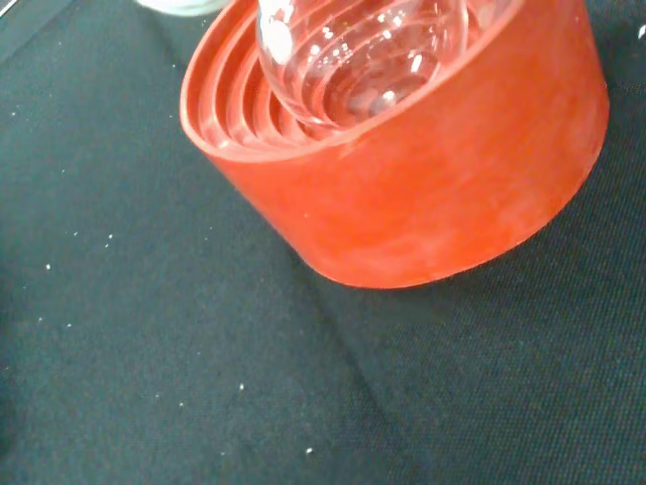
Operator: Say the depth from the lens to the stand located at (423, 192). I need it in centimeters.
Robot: around 12.4 cm
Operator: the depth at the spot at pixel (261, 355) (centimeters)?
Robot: around 16.3 cm
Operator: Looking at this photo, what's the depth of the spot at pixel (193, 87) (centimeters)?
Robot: around 15.9 cm
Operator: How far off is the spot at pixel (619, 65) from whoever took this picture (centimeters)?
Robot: around 15.9 cm
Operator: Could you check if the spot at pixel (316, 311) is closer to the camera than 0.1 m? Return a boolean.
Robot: false
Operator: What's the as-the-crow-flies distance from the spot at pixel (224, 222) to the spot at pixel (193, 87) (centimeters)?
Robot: around 5.5 cm
